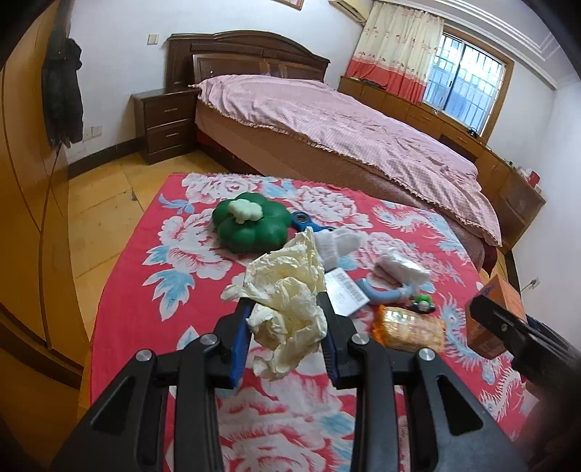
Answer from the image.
Pixel (312, 189) or pixel (346, 329): which one is nearer the camera?
=> Pixel (346, 329).
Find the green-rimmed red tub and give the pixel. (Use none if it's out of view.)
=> none
At what distance from the camera does the crumpled cream paper at pixel (291, 294) appear? (Use none if it's out of view.)
=> ~10.1 cm.
At which pixel can you see a white card, and how far away, in centimetres? (Use none if it's out of view.)
=> (345, 294), 20.6 cm
